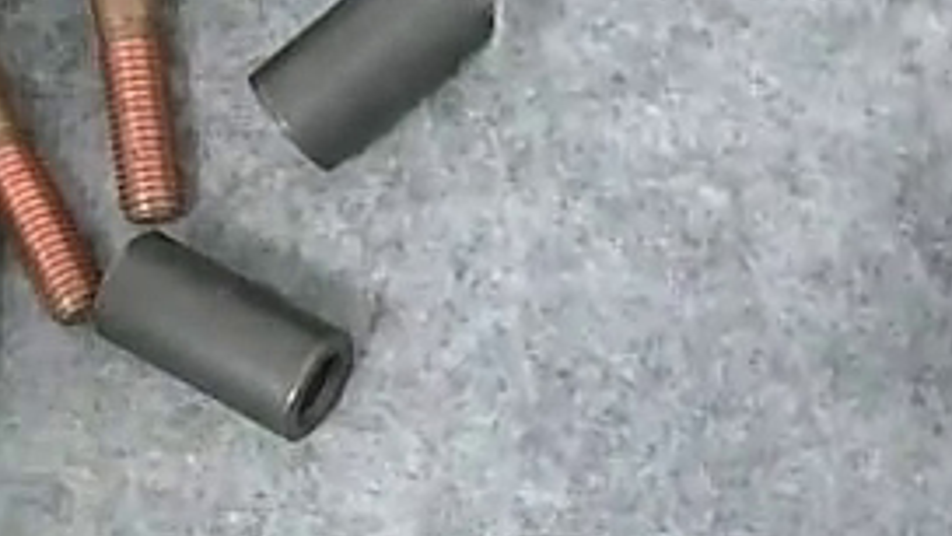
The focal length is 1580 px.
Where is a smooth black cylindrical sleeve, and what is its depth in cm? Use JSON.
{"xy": [411, 22], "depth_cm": 22.4}
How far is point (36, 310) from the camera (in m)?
0.243
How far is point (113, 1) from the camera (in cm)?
23.4
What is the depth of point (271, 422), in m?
0.225
